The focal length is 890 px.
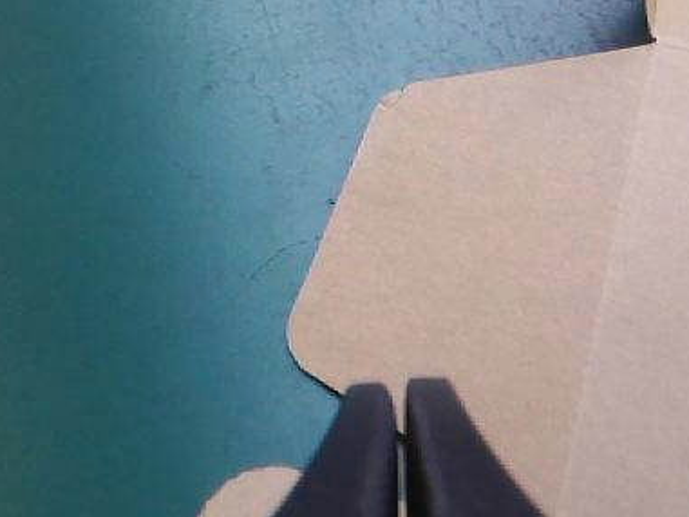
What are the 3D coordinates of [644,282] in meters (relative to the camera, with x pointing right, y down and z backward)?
(0.103, 0.008, -0.303)

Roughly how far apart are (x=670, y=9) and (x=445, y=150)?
5.12 inches

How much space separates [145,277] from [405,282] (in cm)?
9.0

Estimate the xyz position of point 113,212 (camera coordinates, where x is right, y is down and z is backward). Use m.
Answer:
(-0.084, -0.017, -0.332)

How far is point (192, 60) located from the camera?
0.378 m

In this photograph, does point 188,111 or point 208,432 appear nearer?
point 208,432

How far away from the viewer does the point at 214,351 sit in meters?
0.296

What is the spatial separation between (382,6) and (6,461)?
23.9cm

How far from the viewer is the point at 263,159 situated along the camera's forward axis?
0.343 m

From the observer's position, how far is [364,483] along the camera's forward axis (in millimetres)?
90

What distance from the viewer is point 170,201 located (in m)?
0.333

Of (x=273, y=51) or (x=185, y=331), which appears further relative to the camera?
(x=273, y=51)

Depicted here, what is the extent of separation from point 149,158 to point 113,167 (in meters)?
0.014

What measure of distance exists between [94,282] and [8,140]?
8.2 cm

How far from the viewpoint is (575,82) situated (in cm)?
36.0

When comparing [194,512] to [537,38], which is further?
[537,38]

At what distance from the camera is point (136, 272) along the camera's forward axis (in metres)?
0.316

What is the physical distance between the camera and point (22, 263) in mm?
320

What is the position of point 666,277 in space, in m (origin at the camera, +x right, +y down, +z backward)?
(0.111, 0.007, -0.304)

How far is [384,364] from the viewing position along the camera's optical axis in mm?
290

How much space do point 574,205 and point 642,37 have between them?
101 millimetres
